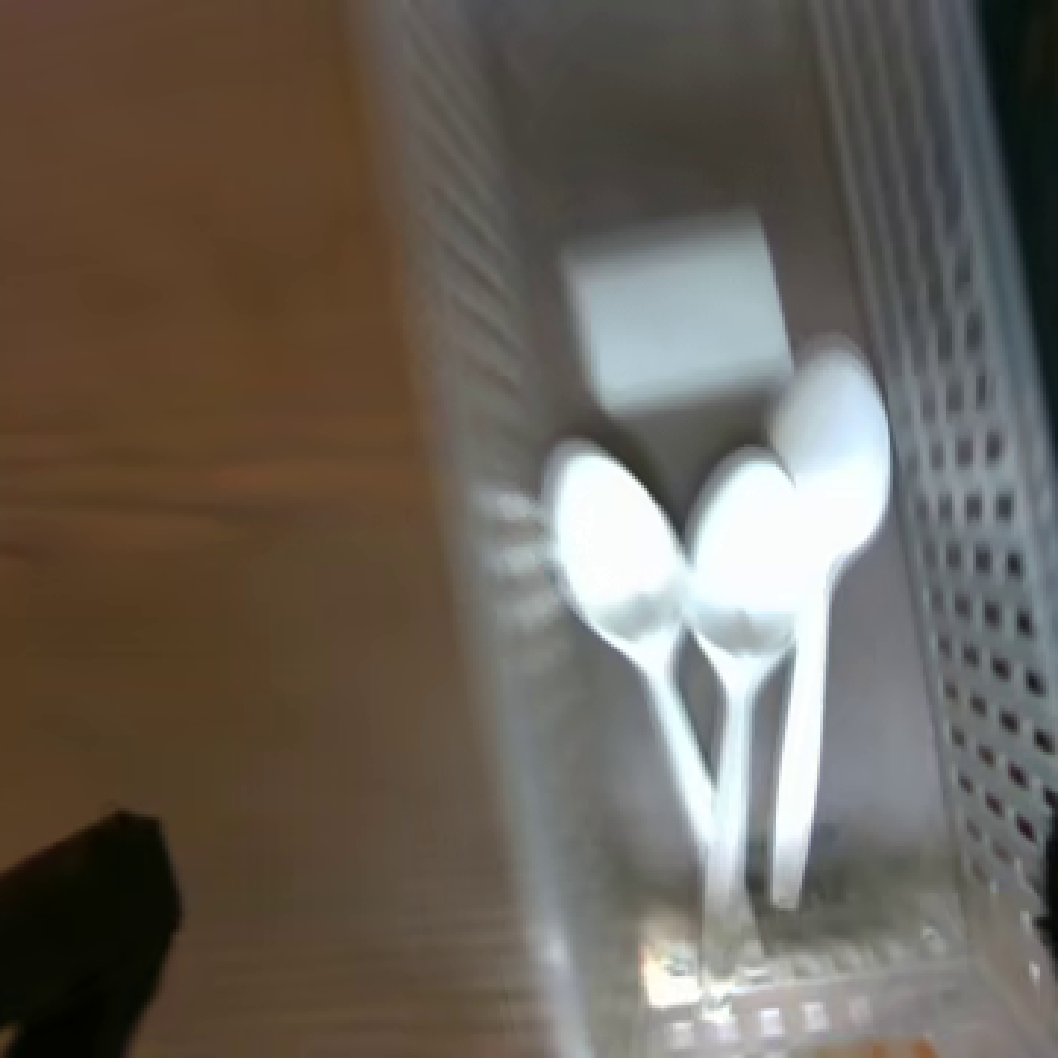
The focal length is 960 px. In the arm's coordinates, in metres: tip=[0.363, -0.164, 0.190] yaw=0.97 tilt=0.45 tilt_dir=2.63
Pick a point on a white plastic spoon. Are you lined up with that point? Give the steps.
White plastic spoon: at (830, 430)
Spot straight below the gripper: (623, 635)
Offset right in the picture ≈ 0.062 m
Offset up in the picture ≈ 0.062 m
Picture right, in the arm's axes = (cos(yaw), sin(yaw)) = (cos(0.97), sin(0.97)) = (0.565, 0.825)
Picture up, in the arm's axes = (-sin(yaw), cos(yaw)) = (-0.825, 0.565)
Move = offset right · picture right + offset up · picture up = 0.062 · (0.565, 0.825) + 0.062 · (-0.825, 0.565) = (-0.016, 0.086) m
Goal = tip + move = (0.363, -0.164) + (-0.016, 0.086) = (0.347, -0.078) m
Length of the move = √((-0.016)² + 0.086²) = 0.087 m
Lined up (within 0.02 m)? 0.087 ≥ 0.02, so no
